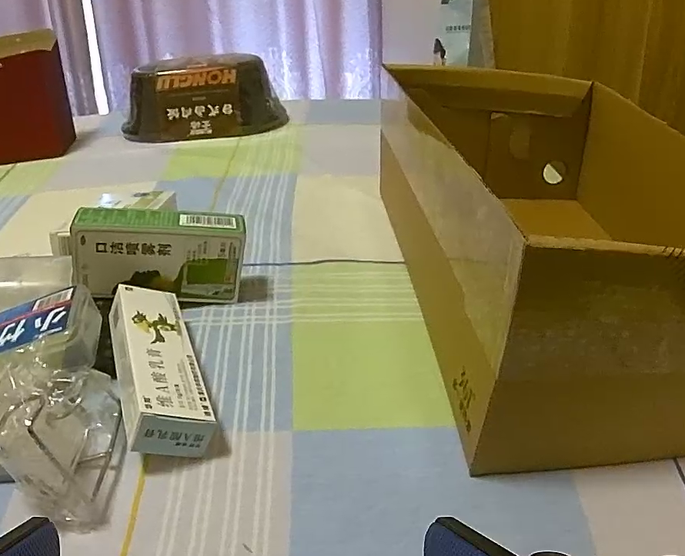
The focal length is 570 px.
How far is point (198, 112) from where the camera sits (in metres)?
0.670

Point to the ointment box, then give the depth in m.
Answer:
[166,374], 0.281 m

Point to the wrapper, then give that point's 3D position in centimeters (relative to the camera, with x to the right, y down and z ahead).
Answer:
(55,444), at (-13.0, 7.3, 23.0)

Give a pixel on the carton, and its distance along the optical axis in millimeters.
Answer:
(609, 312), 223 millimeters

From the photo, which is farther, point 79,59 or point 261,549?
point 79,59

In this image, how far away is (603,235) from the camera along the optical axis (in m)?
0.502

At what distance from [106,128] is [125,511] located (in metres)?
0.634

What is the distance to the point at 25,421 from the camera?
22.6 cm

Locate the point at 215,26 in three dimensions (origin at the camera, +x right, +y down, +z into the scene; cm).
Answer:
(-32.8, -73.8, 152.6)

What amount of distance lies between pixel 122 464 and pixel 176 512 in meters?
0.044

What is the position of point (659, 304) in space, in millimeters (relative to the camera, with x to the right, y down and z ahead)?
(137, 5, 222)

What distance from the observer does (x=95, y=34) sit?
4.789 feet

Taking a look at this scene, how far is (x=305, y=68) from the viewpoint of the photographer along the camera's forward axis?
160.0cm

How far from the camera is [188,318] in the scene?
1.235 ft

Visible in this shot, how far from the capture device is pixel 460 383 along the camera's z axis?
294 millimetres

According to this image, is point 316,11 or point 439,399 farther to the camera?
point 316,11

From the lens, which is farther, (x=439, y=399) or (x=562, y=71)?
(x=562, y=71)

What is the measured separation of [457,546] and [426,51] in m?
1.138

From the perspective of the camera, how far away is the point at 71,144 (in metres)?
0.685

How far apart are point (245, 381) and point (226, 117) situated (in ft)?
1.455
